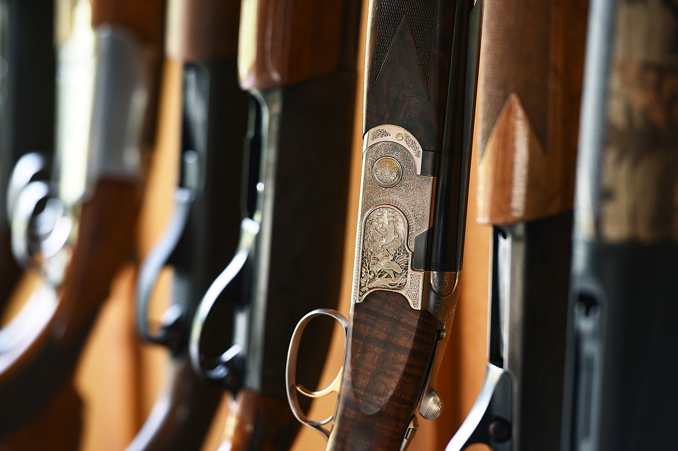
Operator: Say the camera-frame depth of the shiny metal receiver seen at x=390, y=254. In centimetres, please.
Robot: About 79.1 cm from the camera.
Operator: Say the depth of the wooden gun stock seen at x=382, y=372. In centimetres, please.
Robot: About 80.2 cm from the camera.
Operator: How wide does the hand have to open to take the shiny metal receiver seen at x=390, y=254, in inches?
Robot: 2.7 in wide.
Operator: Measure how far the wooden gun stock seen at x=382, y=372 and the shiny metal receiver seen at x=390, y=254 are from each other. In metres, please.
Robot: About 0.083 m apart.
